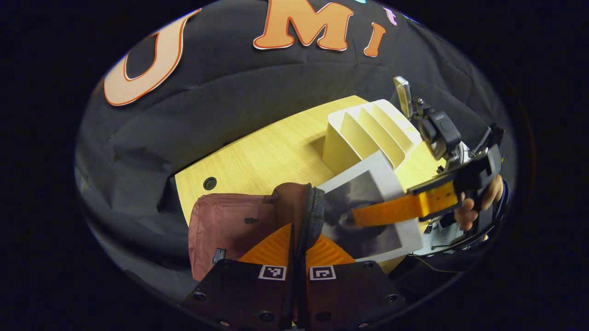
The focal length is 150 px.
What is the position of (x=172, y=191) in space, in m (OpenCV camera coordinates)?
(-0.489, 0.109, 0.452)

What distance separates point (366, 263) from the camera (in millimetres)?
63

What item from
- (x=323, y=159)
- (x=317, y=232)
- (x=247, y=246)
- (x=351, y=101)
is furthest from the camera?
(x=351, y=101)

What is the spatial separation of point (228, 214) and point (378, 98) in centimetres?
106.6

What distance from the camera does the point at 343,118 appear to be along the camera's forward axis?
41.5cm

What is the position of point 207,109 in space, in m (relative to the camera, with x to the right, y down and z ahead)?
(-0.250, -0.200, 0.353)

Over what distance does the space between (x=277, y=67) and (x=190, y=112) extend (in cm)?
30.1

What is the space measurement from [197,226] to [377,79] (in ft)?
3.442

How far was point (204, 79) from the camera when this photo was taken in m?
0.266

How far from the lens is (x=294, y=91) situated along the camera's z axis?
0.500 m

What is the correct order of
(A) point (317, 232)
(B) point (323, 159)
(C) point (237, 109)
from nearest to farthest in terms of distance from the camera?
(A) point (317, 232) < (C) point (237, 109) < (B) point (323, 159)

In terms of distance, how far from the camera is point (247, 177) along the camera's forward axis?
0.481 meters

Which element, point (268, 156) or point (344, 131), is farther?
point (268, 156)

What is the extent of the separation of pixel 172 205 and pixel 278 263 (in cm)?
59.1

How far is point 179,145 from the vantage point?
39.1 cm

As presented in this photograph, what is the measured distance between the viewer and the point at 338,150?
400 mm

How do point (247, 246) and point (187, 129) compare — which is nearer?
point (247, 246)

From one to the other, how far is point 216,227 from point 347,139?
48.0 centimetres

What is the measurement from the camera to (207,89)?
29.8 centimetres

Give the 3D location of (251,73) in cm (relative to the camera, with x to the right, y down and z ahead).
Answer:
(-11.5, -31.1, 33.3)

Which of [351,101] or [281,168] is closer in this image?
[281,168]

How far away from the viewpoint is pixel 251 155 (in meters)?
0.535

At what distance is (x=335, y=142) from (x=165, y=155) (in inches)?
22.28
